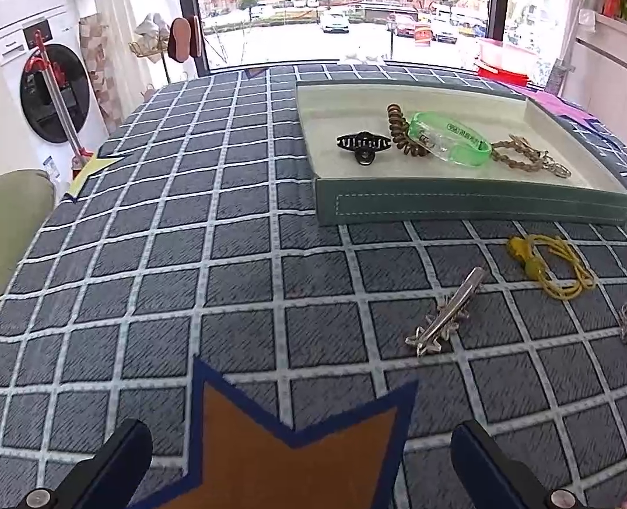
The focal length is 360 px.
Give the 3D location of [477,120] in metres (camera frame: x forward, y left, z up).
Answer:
(0.361, -0.184, 0.160)

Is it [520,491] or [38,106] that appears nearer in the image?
[520,491]

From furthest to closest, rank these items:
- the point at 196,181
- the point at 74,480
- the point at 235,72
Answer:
the point at 235,72
the point at 196,181
the point at 74,480

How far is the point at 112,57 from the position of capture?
4.827 feet

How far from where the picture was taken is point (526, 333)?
0.17 m

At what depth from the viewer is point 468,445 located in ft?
0.29

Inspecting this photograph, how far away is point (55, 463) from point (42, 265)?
0.17 meters

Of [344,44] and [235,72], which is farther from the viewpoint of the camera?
[344,44]

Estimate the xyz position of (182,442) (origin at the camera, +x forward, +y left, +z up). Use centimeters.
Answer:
(13.1, 5.7, -7.9)

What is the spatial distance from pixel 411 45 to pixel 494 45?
50.5 cm

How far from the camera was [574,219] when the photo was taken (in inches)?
9.19

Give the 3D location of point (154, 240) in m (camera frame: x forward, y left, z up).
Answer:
(0.229, 0.107, 0.012)

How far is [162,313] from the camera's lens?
0.18m

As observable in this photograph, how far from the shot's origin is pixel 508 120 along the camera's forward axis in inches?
14.65

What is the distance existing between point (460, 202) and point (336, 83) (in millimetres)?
215

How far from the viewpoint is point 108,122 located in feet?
5.40

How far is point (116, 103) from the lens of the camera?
5.381 feet

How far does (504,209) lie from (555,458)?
16.6 centimetres

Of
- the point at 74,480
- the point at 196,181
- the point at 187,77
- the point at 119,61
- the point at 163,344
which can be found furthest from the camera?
the point at 187,77

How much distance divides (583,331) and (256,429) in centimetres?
18.9

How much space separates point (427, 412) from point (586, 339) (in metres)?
0.11

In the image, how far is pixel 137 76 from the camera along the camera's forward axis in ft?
5.28

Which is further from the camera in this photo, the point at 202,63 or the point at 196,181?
the point at 202,63
